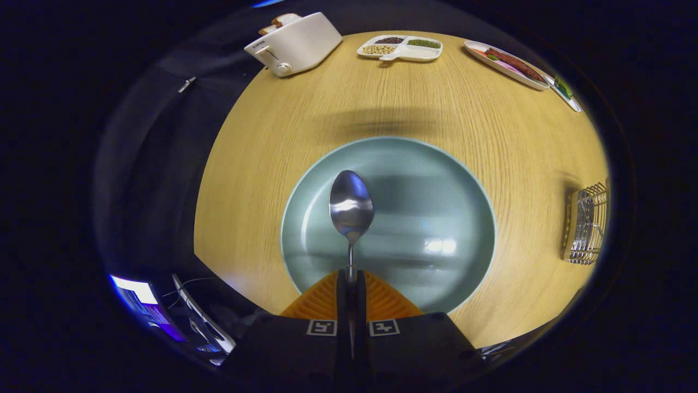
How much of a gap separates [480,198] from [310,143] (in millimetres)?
219

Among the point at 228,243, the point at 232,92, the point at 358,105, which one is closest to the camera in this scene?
the point at 358,105

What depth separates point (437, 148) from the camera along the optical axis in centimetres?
14.5

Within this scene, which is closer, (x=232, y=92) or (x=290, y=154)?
(x=290, y=154)

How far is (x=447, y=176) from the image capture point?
0.155m

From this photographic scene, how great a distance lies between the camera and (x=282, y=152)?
0.246m

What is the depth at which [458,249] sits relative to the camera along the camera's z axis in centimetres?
14.7

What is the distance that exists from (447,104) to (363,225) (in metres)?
0.205

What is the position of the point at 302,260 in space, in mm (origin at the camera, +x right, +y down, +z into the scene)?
(-59, 74, 191)

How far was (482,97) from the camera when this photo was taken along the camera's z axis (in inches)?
6.16

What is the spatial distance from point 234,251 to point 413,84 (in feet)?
1.408

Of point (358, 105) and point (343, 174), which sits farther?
point (358, 105)

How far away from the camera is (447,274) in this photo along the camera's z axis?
0.476 feet

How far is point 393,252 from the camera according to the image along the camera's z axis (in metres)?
0.170

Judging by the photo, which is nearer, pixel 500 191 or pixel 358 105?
pixel 500 191

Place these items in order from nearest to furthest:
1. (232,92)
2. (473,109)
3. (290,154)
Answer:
(473,109), (290,154), (232,92)

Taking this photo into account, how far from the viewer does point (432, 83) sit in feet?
0.600

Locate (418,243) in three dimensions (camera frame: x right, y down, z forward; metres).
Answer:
(0.063, 0.045, 0.163)

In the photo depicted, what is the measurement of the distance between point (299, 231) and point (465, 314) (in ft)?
0.751

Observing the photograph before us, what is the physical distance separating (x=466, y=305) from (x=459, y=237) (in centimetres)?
9.7

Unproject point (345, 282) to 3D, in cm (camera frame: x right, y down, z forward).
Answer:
(-0.6, 6.6, 11.9)

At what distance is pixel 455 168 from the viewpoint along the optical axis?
0.478 feet
